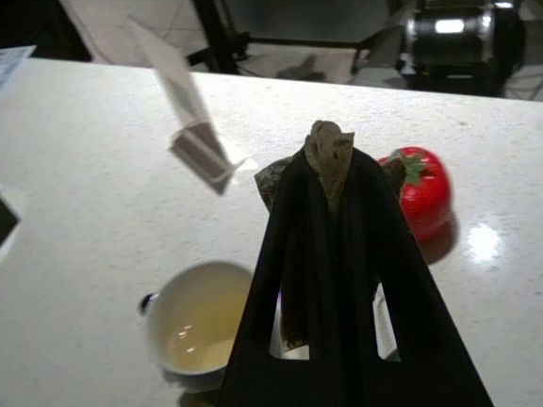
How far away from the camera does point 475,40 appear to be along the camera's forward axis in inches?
50.00

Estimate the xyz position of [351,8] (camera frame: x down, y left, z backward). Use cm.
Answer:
(-60.6, -24.6, -185.9)

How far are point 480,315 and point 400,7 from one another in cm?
148.9

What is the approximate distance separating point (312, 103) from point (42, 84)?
1.369 feet

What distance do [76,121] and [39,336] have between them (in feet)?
1.034

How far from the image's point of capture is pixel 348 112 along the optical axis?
2.142 ft

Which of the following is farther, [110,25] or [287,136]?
[110,25]

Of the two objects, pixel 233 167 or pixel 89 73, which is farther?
pixel 89 73

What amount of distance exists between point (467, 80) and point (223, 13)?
0.911 metres

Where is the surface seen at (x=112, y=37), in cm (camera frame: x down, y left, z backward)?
(-70.8, 67.6, -256.9)

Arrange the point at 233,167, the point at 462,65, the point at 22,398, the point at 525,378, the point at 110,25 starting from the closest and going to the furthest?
the point at 525,378 → the point at 22,398 → the point at 233,167 → the point at 462,65 → the point at 110,25

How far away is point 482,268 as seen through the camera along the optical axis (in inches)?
19.17

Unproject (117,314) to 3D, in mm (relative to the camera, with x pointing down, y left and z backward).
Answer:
(102, 141, -559)

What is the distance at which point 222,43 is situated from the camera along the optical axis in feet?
5.882

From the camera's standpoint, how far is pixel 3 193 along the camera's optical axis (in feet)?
2.365

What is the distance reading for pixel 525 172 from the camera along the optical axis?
1.757 feet

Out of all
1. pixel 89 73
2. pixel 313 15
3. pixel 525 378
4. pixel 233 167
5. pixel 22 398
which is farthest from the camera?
pixel 313 15

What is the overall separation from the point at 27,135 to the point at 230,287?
1.543ft

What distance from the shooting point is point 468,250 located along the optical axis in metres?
0.502

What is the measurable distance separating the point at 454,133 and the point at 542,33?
1.082 metres

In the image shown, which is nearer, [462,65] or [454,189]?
[454,189]

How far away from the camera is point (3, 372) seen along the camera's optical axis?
1.802 feet

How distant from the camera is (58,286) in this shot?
1.971 feet
